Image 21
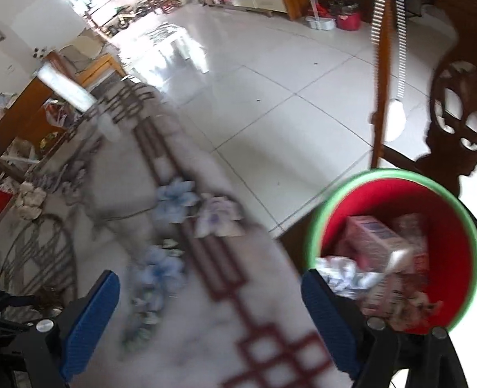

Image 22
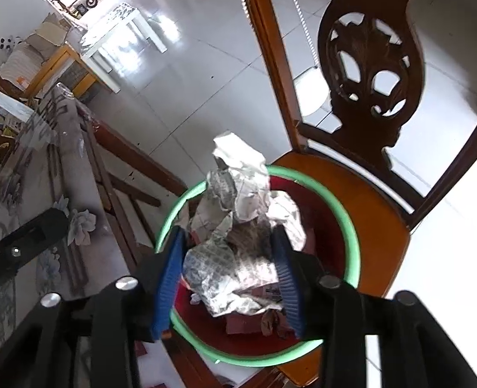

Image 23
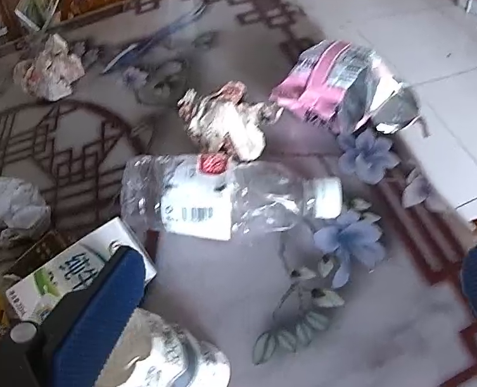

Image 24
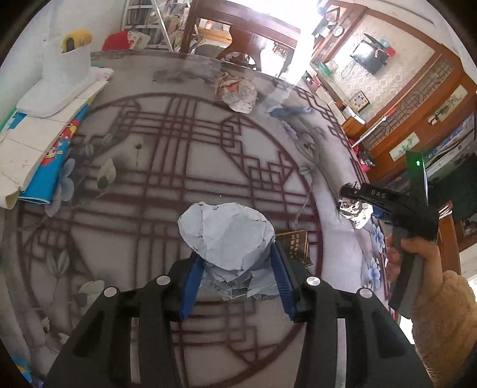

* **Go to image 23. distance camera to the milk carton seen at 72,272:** 263 millimetres
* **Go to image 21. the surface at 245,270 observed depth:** 230 millimetres
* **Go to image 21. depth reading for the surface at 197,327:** 216 millimetres
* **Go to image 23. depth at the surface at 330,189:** 292 millimetres
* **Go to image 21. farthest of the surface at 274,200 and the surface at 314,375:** the surface at 274,200
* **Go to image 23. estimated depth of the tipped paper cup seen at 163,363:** 199 millimetres
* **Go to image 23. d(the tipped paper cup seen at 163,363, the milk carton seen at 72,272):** 107 millimetres
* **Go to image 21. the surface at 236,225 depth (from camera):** 263 millimetres
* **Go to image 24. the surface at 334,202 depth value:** 295 millimetres
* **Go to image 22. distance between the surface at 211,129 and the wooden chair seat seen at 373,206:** 964 millimetres
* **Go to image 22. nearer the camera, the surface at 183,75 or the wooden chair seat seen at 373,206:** the wooden chair seat seen at 373,206
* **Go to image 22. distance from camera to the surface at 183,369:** 254 millimetres
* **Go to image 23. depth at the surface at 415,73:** 1517 millimetres
